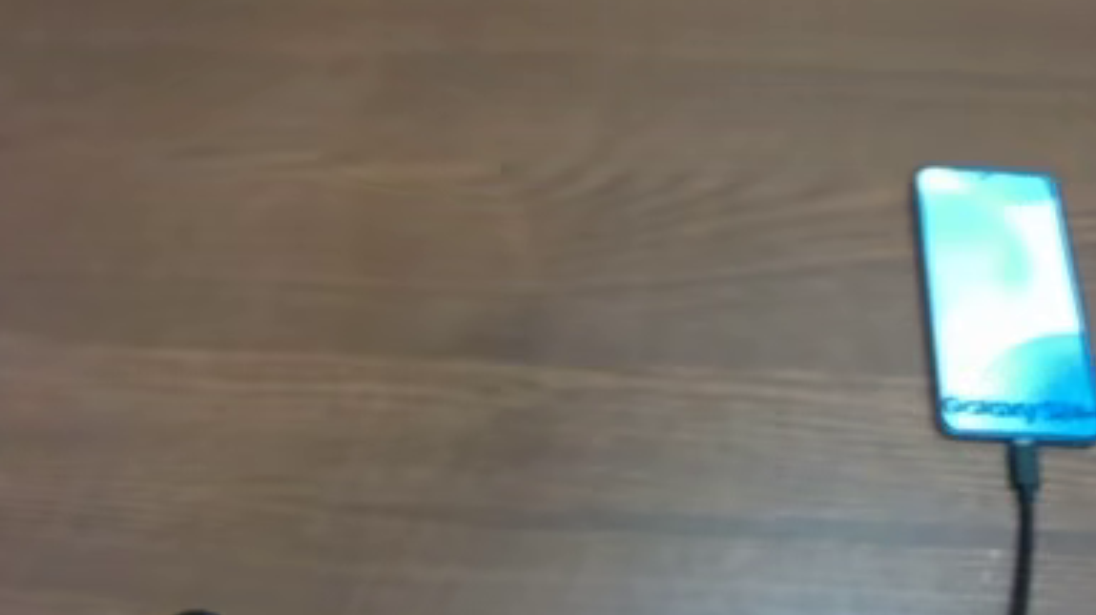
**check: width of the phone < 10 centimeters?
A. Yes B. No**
A

